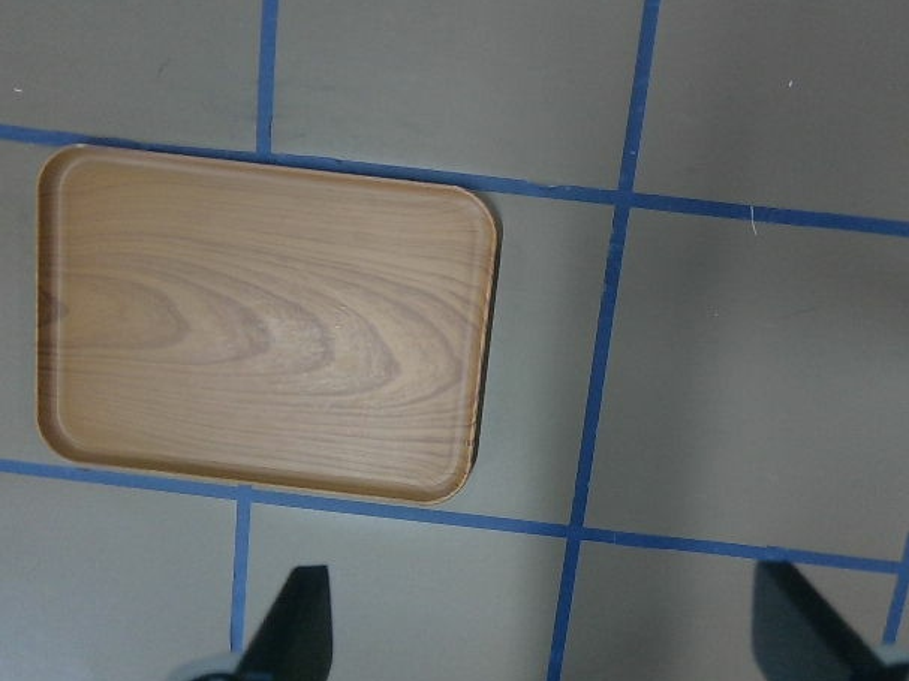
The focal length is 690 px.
The tray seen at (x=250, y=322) is to the right of the end effector, true?
Answer: No
Along the gripper's axis, how far is the tray ahead of the jaws, in inches?
Answer: 12.9 in
Gripper-frame vertical error to the tray, in inches?
Answer: Up 1.2 in
